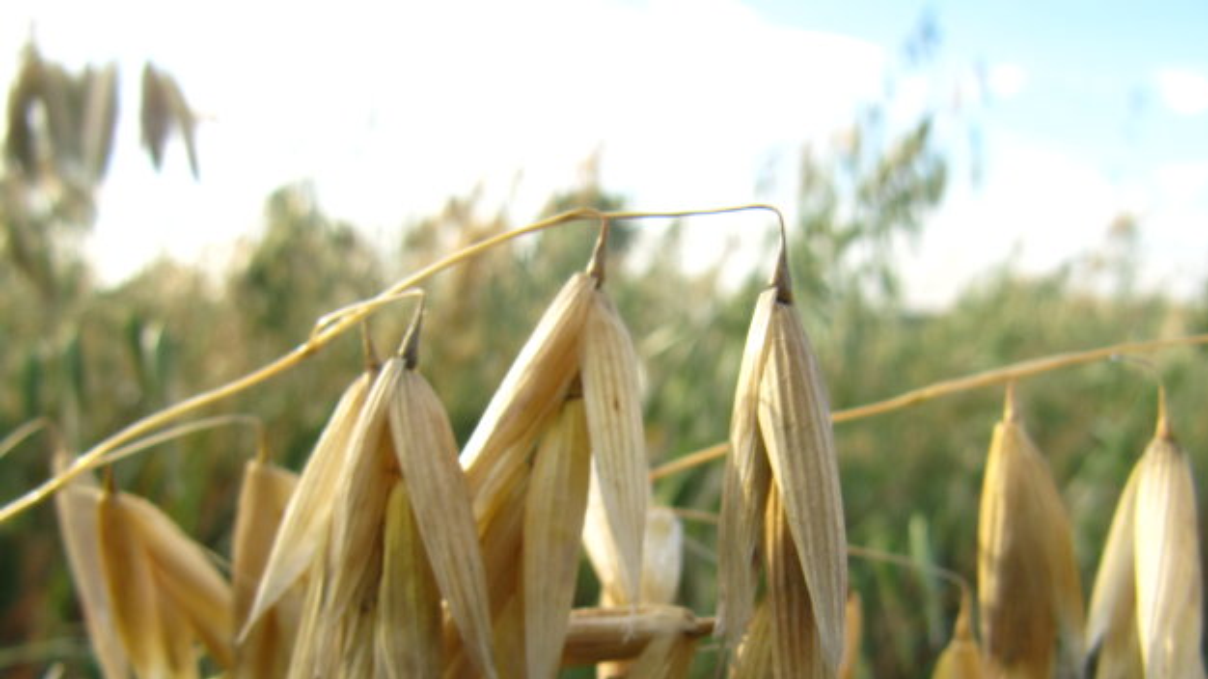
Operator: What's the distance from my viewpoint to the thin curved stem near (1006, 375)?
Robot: 9.7 centimetres
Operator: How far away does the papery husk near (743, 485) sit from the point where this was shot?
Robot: 8.5 centimetres
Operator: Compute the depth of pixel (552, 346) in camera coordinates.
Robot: 8.7 centimetres
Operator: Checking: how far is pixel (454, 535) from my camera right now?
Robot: 8.4 centimetres
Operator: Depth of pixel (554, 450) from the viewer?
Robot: 8.8 centimetres
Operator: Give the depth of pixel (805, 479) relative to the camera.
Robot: 8.3 centimetres
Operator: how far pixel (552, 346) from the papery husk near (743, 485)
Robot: 1.3 centimetres
